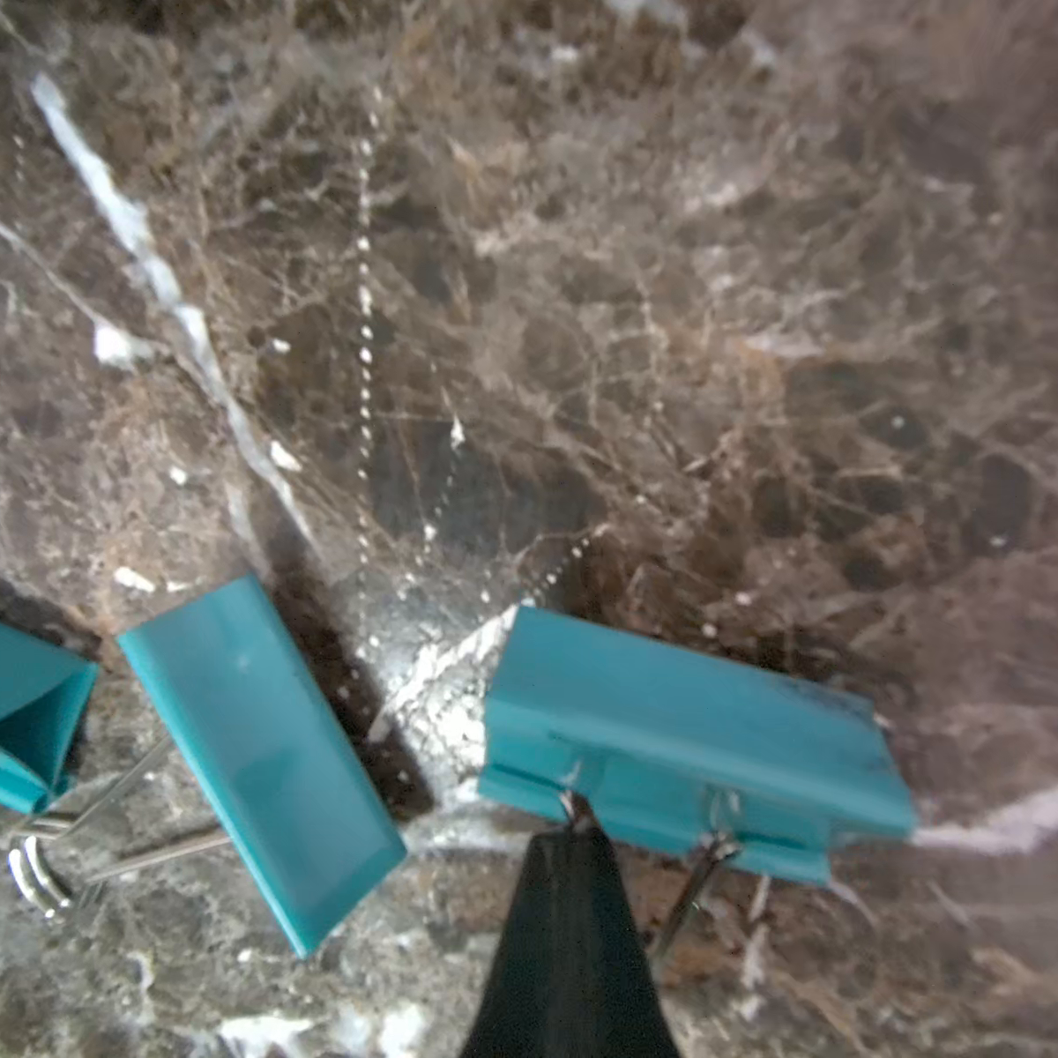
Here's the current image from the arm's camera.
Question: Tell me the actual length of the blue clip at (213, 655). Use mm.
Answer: 50

